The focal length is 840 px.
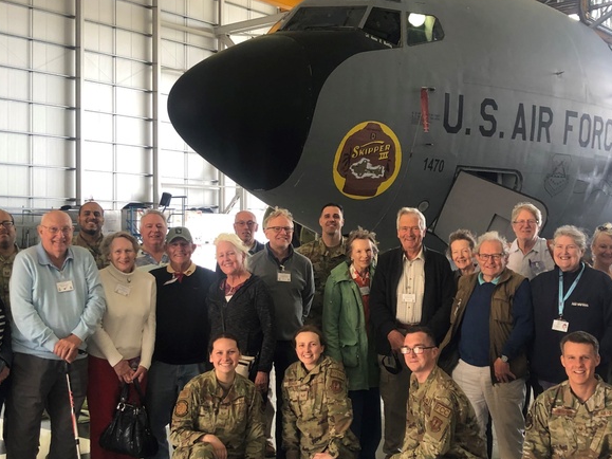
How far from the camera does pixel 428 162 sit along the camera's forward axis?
701 cm

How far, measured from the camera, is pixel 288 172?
666cm

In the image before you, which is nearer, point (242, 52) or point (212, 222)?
point (242, 52)

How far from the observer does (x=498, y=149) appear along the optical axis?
742cm

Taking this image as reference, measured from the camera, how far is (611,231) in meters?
5.96

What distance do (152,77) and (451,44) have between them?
71.5ft

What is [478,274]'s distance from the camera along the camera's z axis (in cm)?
559

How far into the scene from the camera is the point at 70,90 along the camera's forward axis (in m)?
26.0

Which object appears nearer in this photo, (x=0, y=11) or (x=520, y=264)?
(x=520, y=264)

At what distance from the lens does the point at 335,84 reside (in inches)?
262

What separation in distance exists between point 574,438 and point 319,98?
3.32 meters

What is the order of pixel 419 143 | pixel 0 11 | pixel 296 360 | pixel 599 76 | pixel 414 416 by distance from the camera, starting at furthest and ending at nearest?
1. pixel 0 11
2. pixel 599 76
3. pixel 419 143
4. pixel 296 360
5. pixel 414 416

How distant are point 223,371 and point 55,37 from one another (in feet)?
75.2

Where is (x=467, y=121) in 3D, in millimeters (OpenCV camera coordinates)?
(1401, -936, 7231)

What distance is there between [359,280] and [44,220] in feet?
7.23

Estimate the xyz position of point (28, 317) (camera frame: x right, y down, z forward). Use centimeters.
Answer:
(-167, 53, 508)

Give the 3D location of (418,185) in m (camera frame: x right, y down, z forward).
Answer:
(0.94, -0.37, 7.03)

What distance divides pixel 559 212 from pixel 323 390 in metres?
4.08

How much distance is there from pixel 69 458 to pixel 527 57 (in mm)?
5298

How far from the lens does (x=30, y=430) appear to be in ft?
17.1

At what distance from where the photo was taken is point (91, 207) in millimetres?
6822

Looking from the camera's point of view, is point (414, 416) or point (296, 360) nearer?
point (414, 416)

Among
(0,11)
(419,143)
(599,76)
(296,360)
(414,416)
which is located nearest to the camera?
(414,416)
